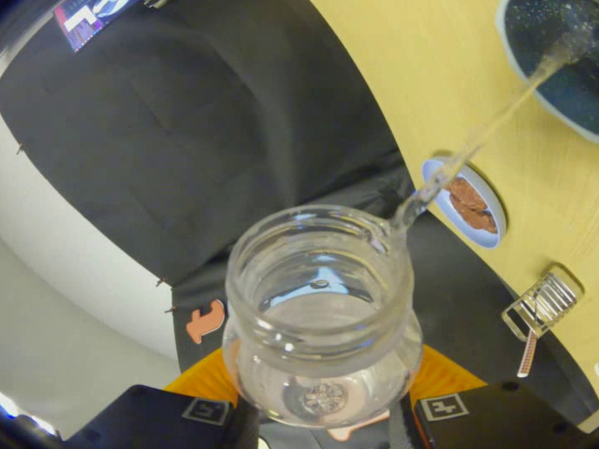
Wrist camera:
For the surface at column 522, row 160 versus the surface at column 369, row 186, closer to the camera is the surface at column 522, row 160.
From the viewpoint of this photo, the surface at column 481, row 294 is 601 millimeters away.
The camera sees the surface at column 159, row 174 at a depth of 1322 millimeters.
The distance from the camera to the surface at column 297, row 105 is 1033 millimeters.
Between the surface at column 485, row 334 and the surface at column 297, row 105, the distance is 1125 millimeters.
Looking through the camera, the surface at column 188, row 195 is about 1376 millimeters away.
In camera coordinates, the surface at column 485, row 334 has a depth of 532 millimeters.
